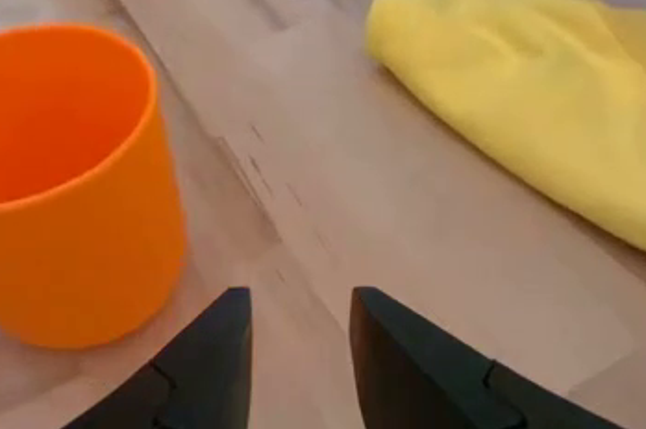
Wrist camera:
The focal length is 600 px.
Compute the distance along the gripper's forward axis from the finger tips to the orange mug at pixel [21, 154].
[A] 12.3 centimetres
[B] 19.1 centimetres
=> [A]
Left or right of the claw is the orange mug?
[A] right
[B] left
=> [B]
